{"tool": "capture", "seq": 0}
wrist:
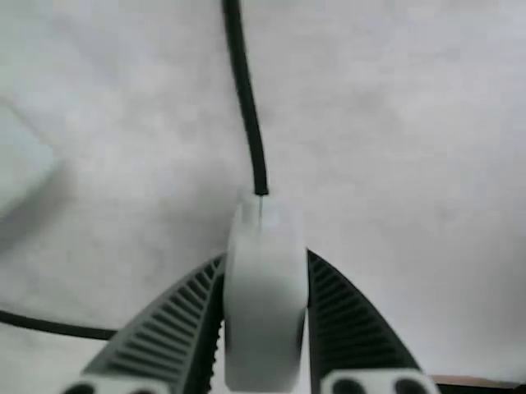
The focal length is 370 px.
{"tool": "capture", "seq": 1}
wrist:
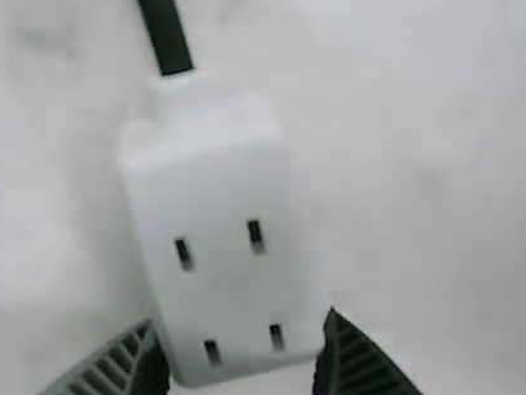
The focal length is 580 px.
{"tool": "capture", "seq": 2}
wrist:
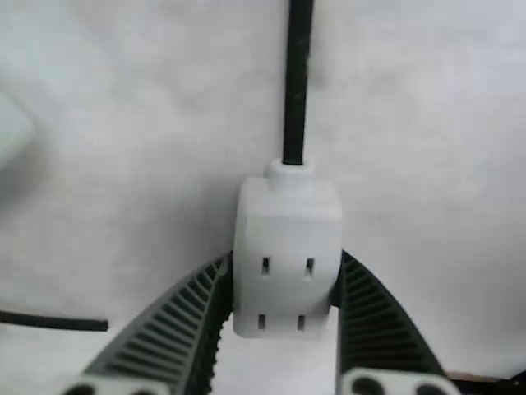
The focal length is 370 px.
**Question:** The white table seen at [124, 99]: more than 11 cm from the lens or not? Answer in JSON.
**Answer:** {"estimate": false}

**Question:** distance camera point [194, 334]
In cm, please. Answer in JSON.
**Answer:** {"estimate_cm": 9.1}

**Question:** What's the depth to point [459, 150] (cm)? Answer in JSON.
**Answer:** {"estimate_cm": 9.7}

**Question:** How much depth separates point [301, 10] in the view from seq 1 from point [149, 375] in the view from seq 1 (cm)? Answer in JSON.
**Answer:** {"estimate_cm": 2.1}

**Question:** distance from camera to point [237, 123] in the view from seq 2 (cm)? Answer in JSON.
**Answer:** {"estimate_cm": 8.4}

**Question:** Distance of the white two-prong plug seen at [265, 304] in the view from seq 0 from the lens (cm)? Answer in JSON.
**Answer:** {"estimate_cm": 10.2}

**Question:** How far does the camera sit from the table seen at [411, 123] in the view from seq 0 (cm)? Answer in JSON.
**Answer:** {"estimate_cm": 10.2}

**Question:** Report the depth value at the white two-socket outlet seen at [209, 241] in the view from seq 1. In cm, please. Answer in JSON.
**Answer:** {"estimate_cm": 9.6}

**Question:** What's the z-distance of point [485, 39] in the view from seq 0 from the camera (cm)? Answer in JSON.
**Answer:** {"estimate_cm": 9.1}

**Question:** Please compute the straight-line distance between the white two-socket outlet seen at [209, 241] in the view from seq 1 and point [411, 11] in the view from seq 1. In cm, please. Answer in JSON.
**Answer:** {"estimate_cm": 4.7}

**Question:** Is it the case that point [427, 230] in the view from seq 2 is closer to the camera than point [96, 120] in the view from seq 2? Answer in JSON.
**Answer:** {"estimate": false}

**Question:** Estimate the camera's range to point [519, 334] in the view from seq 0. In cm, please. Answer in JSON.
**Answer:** {"estimate_cm": 16.8}

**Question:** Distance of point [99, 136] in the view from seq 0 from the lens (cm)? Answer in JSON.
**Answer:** {"estimate_cm": 9.5}

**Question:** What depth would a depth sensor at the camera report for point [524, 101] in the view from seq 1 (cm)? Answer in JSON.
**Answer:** {"estimate_cm": 10.4}

